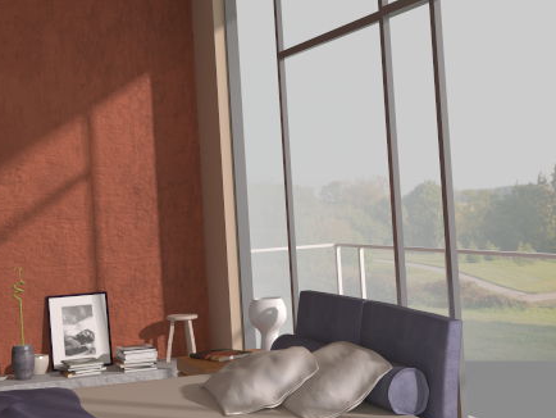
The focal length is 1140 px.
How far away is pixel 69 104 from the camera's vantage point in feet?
28.3

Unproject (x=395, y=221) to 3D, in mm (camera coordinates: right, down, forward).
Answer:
(606, 61, 5914)

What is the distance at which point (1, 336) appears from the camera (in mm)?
8446

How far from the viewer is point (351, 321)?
544 centimetres

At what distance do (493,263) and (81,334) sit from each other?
56.5ft

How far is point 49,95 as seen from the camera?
8.57m

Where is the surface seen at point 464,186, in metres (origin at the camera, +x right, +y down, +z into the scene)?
(4.05, -0.50, 24.82)

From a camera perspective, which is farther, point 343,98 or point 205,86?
point 343,98

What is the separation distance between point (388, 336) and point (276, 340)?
40.9 inches

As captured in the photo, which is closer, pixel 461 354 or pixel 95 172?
pixel 461 354

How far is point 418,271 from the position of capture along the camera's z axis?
25.2 metres

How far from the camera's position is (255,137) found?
2644cm

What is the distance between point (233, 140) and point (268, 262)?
18.1m

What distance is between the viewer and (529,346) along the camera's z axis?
24475mm

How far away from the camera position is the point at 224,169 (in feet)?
27.7

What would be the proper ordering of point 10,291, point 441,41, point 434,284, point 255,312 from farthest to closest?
1. point 434,284
2. point 10,291
3. point 255,312
4. point 441,41

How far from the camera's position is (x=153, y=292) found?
8.83m

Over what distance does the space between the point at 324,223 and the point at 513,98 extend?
199 inches

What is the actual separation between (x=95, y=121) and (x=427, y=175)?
17.1 m

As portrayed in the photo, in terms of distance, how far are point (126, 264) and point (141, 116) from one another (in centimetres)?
116

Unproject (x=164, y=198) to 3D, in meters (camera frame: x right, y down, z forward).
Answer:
(-0.89, -0.09, 8.87)

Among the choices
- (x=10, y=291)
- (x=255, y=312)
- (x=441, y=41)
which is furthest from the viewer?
(x=10, y=291)
